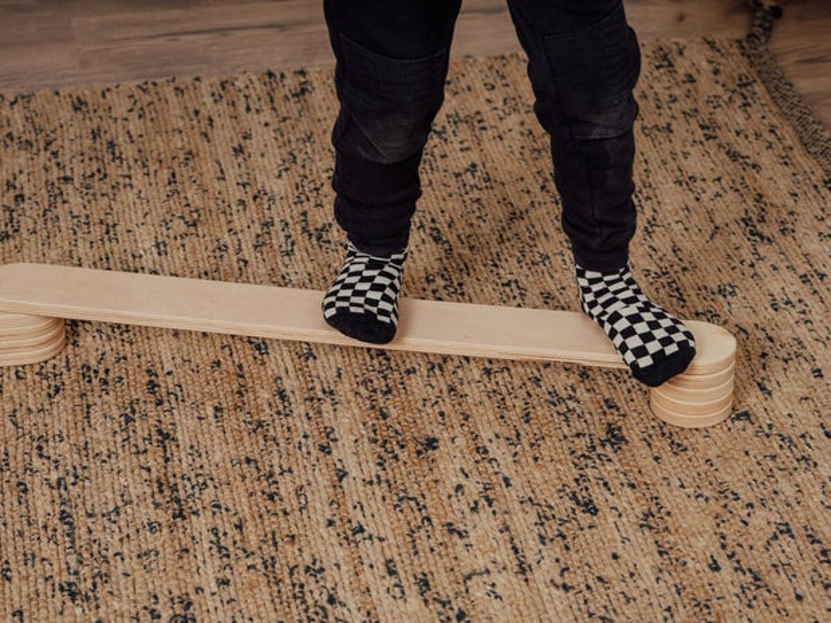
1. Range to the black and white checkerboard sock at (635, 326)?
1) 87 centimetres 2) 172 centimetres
2) 172 centimetres
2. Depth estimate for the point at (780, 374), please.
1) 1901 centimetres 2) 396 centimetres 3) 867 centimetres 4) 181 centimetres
4) 181 centimetres
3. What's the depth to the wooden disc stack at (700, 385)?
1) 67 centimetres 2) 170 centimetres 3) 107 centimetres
2) 170 centimetres
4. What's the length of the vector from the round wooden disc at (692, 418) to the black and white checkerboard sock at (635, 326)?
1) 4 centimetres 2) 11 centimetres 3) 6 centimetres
2) 11 centimetres
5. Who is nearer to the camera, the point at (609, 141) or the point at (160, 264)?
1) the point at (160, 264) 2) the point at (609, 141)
2) the point at (609, 141)
